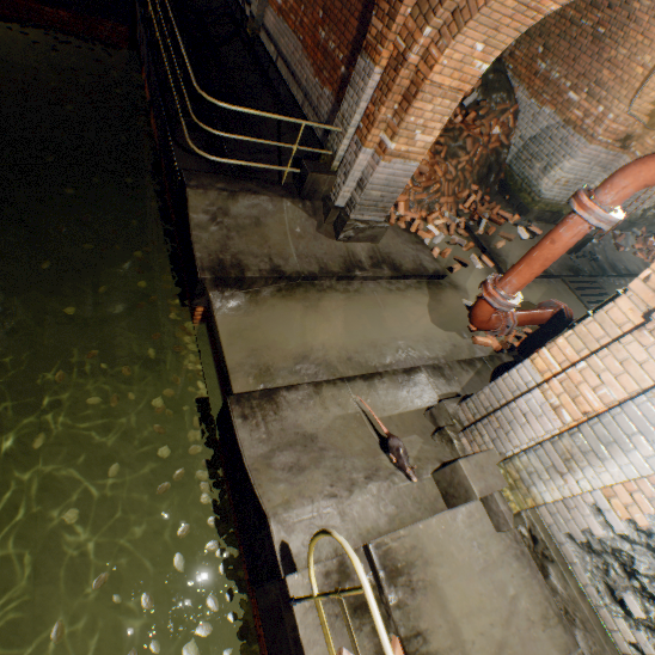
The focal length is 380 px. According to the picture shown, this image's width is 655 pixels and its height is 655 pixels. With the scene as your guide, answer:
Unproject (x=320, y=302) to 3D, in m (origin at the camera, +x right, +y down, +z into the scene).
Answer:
(-0.11, -0.36, 5.46)

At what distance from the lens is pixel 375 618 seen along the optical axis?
6.82 ft

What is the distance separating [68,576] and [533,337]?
8280mm

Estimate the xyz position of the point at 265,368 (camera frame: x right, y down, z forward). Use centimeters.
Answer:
(-77, 50, 470)

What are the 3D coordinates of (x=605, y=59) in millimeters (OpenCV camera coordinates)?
(5107, -4963, 7189)

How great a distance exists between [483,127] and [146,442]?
996 centimetres

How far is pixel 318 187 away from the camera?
19.4 feet

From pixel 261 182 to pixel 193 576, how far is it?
6514 mm

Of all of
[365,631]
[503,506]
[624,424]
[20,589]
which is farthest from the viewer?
[20,589]

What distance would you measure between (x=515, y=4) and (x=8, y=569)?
1036 centimetres

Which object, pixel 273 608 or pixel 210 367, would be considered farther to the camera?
pixel 210 367

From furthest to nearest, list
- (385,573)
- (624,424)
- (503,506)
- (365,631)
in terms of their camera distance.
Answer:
(503,506)
(385,573)
(365,631)
(624,424)

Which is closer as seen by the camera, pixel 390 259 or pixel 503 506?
pixel 503 506

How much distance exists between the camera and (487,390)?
410 centimetres

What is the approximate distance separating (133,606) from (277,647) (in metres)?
4.59

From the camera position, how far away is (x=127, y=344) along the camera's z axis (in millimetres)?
8649

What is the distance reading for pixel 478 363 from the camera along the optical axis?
5.84 m

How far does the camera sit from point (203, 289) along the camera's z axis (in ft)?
16.3

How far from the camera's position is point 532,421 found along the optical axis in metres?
3.54

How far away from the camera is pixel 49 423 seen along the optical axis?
7450 millimetres

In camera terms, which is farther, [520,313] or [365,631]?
[520,313]

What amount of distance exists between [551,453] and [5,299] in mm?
11078

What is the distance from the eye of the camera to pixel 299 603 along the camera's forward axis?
3108mm
